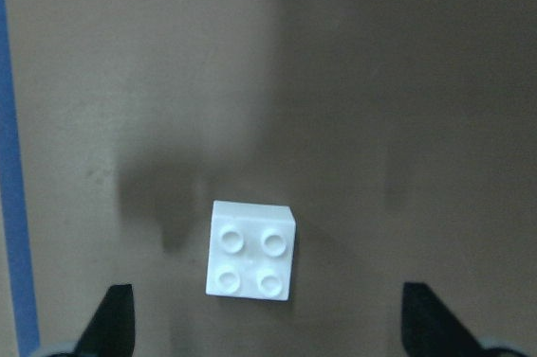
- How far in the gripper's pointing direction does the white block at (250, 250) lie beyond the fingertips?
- 8 millimeters
